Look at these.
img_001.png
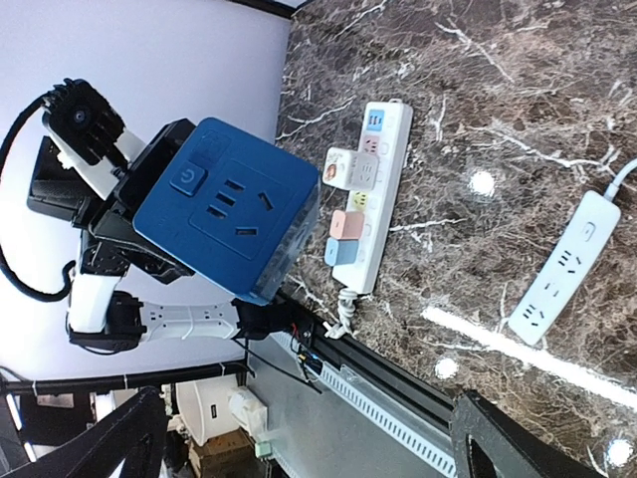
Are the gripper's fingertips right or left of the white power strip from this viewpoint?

Left

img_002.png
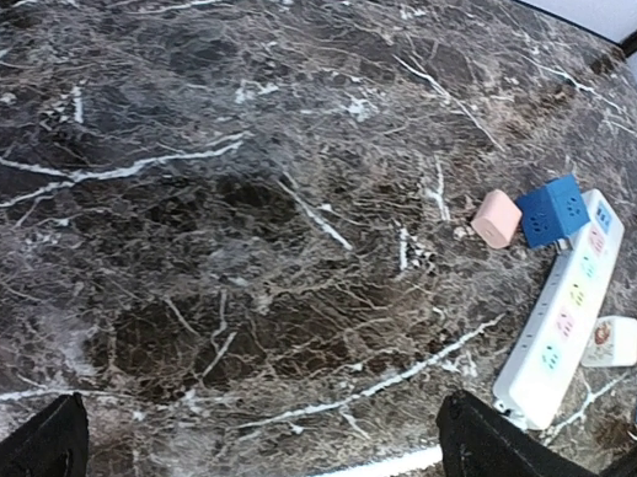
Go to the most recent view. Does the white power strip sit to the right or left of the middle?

Right

